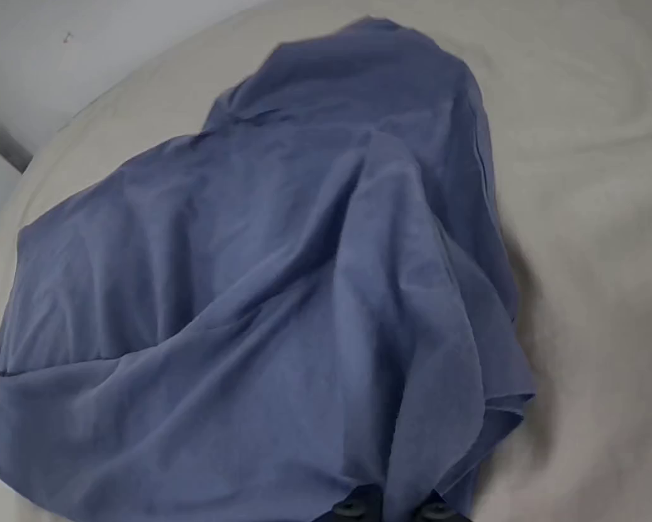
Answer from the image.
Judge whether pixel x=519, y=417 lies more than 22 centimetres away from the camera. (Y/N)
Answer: N.
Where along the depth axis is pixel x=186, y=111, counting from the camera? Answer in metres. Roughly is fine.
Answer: About 0.41 metres.
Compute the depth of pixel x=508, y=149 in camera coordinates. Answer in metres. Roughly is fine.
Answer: About 0.18 metres.
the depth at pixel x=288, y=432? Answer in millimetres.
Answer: About 138 millimetres.
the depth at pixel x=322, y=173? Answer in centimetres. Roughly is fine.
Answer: About 20 centimetres.
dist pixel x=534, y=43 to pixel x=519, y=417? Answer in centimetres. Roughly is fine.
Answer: About 29 centimetres.
